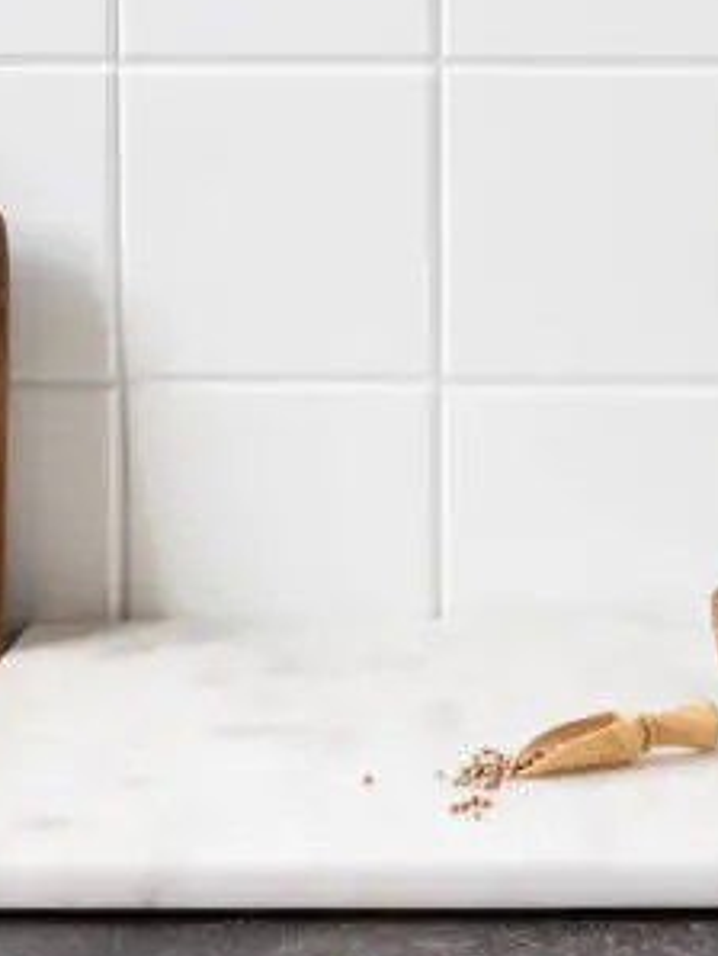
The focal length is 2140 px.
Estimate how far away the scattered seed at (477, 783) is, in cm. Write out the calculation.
Endpoints: (445, 803), (523, 753)
Physical span: about 4.3 cm
Span in pixels = sqrt((523 - 445)^2 + (803 - 753)^2) = 93 px
Distance = focal length * physical span / span in pixels = 2140 * 4.3 / 93 = 98.9 cm
